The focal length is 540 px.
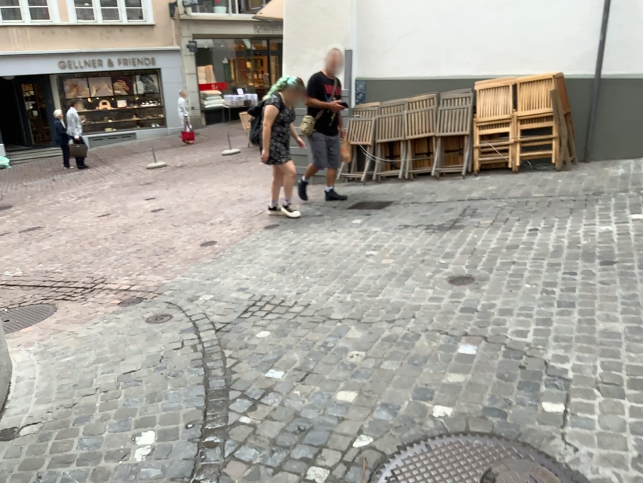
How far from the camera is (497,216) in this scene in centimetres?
497

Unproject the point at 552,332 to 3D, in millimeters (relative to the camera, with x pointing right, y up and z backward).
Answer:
(1231, -469, -2809)

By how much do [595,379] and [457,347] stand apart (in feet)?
2.16

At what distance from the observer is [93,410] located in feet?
8.17

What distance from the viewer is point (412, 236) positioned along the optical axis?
15.8 ft

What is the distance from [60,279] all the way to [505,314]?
390 cm

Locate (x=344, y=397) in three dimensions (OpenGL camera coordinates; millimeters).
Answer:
(129, -715, -2482)

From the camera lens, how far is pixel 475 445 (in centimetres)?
206

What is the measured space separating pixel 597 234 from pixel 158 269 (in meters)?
3.68

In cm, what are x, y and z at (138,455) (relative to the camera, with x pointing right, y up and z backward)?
(-71, -85, -216)

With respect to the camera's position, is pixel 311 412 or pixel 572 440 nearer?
pixel 572 440

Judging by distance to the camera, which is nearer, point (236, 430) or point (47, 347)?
point (236, 430)

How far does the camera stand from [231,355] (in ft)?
9.88

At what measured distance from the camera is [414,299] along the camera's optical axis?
3477 millimetres

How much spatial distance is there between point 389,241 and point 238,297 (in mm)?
1511

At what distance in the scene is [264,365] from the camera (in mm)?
2865

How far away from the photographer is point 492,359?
2.63 m

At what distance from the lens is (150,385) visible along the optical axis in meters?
2.71

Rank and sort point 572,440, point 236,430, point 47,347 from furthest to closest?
point 47,347, point 236,430, point 572,440

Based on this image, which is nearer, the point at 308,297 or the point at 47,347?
the point at 47,347

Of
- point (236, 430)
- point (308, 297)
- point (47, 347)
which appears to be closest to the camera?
point (236, 430)

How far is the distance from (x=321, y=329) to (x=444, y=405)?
106cm

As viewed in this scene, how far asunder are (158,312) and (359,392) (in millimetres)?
1888
